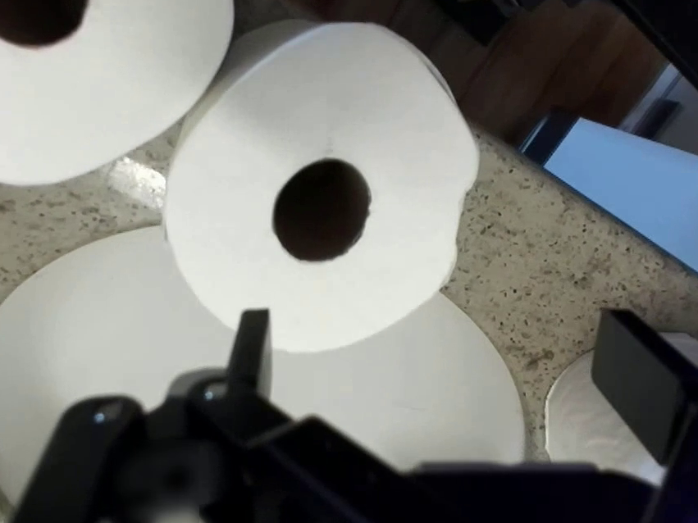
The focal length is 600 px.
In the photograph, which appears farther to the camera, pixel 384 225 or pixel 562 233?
pixel 562 233

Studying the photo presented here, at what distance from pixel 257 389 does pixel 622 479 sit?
2.68 inches

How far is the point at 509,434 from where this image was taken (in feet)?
1.554

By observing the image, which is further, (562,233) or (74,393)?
(74,393)

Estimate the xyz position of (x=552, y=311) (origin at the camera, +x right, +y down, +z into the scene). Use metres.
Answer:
(0.138, 0.034, 0.417)

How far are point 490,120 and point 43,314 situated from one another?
104.6 centimetres

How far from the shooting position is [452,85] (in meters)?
1.206

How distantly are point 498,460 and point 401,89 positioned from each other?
0.364 m

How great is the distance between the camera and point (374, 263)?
0.259 meters

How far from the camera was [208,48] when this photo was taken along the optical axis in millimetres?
218

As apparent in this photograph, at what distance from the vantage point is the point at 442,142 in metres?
0.241

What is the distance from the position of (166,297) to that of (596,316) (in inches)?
11.67

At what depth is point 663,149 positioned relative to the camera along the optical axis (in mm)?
926

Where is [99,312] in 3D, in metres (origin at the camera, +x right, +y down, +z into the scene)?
(-0.167, 0.034, 0.396)

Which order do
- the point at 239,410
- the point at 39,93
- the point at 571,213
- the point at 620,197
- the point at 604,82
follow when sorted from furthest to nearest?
the point at 604,82 > the point at 620,197 > the point at 571,213 > the point at 39,93 > the point at 239,410

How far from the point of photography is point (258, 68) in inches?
8.35

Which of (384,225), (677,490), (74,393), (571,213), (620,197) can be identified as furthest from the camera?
(620,197)

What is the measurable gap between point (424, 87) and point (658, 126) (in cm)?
119.0

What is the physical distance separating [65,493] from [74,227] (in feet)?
0.950

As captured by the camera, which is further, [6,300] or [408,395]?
[408,395]

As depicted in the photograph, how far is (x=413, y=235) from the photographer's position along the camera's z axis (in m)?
0.257

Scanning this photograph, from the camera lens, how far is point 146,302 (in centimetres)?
40.5

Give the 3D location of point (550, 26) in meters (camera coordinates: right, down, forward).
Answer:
(0.391, -0.458, 1.196)
